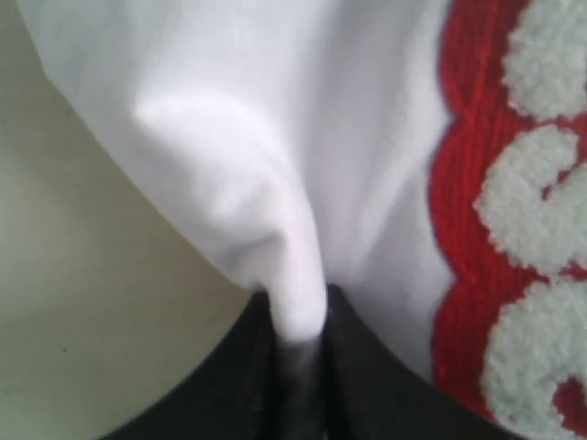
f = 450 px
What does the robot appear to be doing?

Gripping or handling a cloth

Estimate how far from the lens point (545, 161) is.

About 11.0 cm.

So how far away from us is the spot near (298, 293) in this picture?

About 10.1 cm.

Between point (563, 225) and point (128, 272), which is nearer the lens?

Point (563, 225).

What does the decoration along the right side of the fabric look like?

It has fuzzy, raised white curls on a red background with a scalloped edge.

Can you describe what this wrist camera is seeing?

A white cloth with a red and white patterned section on the right fills much of the view. A fold of it bunches up and narrows down to the dark, blurry gripper at the bottom edge. A plain pale beige-grey surface shows on the left.

